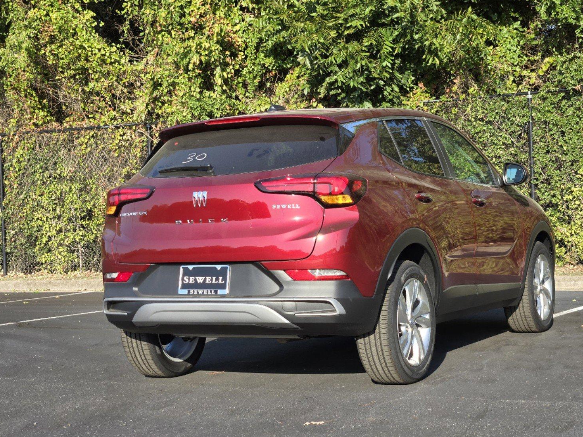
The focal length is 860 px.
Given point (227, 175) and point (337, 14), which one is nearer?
point (227, 175)

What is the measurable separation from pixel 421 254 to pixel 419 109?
27.0 ft

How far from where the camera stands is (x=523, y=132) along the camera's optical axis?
497 inches

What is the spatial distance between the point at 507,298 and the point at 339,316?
97.5 inches

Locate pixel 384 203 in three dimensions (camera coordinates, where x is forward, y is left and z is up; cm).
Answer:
(523, -57, 9)

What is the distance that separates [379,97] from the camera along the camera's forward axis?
47.4ft

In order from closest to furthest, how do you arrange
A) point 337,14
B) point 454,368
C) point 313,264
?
1. point 313,264
2. point 454,368
3. point 337,14

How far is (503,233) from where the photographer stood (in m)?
6.83

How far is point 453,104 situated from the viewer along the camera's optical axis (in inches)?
512

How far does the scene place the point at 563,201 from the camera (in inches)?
490

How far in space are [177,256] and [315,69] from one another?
9379 mm

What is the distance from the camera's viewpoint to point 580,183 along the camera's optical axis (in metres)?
12.3

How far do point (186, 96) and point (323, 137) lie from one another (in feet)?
34.9

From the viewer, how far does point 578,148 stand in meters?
12.2

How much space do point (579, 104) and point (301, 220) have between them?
27.8 feet

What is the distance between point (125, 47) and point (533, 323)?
53.5ft

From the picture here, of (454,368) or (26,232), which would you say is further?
(26,232)

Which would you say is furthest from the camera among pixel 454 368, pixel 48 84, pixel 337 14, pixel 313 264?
pixel 48 84

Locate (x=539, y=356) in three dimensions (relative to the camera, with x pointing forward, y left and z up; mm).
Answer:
(6329, -1842, -1025)

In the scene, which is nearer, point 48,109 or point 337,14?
point 337,14

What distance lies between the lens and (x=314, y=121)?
17.5 ft

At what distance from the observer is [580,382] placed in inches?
211

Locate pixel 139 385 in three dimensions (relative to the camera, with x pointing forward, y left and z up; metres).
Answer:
(5.87, 1.04, -1.15)
